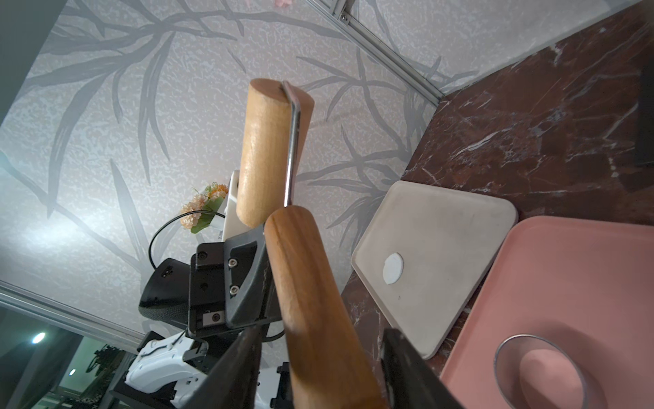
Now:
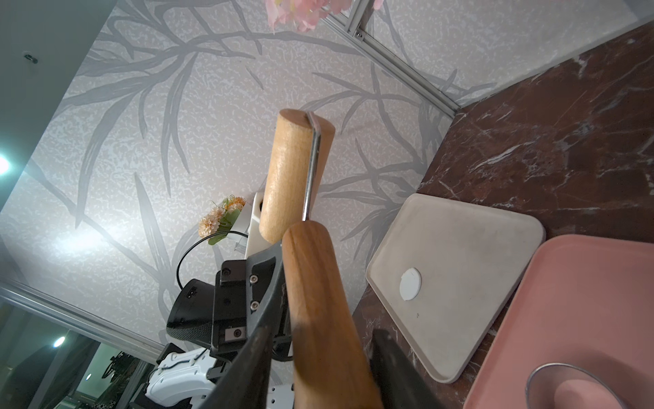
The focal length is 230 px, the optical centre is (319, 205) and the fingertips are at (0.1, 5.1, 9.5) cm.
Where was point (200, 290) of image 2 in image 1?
[176, 269]
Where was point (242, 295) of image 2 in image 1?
[220, 279]
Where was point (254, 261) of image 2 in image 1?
[233, 244]
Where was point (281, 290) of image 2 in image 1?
[263, 275]
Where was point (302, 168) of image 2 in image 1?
[280, 147]
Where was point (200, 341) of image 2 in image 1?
[175, 321]
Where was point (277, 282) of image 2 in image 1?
[258, 267]
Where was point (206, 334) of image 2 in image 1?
[182, 315]
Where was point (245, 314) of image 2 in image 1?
[223, 298]
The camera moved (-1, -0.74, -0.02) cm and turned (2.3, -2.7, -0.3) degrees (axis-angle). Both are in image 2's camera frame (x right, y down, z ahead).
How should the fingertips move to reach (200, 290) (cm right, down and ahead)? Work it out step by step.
In image 1: (176, 269)
Lens distortion: small, but non-square pixels can throw off triangulation
Estimated depth ≈ 25.9 cm
Right of the camera ≈ -13.4 cm
Down from the camera ≈ 8.9 cm
Offset = (right, down, depth) - fingertips = (-13.4, 8.9, 25.9) - (0.1, 5.1, 9.5) = (-13.5, 3.8, 16.4) cm
Between the fingers? no
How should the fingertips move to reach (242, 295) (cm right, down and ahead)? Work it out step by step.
In image 1: (220, 279)
Lens distortion: small
With the camera's turn undone = (220, 279) rotated by (-2.3, 2.7, 0.3) degrees = (231, 287)
Parallax in x = 231 - 242 = -11 px
Pixels from centre = 231 - 319 = -88 px
Depth = (focal length × move right - pixels from centre × move ahead) / parallax = (230 × (-1) - (-88) × (-0.02)) / (-11) = (-230 - 1.76) / (-11) = -231.76 / (-11) = 21.1 cm
Right of the camera ≈ -7.1 cm
Down from the camera ≈ 7.7 cm
Offset = (right, down, depth) - fingertips = (-7.1, 7.7, 21.1) - (0.1, 5.1, 9.5) = (-7.2, 2.6, 11.6) cm
Between the fingers? no
